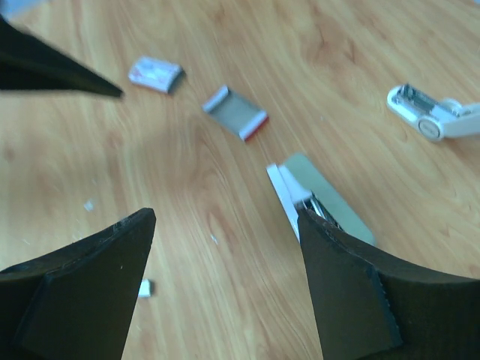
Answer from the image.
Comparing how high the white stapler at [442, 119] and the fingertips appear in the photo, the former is higher.
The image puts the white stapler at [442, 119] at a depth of 0.25 m.
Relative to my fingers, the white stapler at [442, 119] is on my right.
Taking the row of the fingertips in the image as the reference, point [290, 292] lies below it.
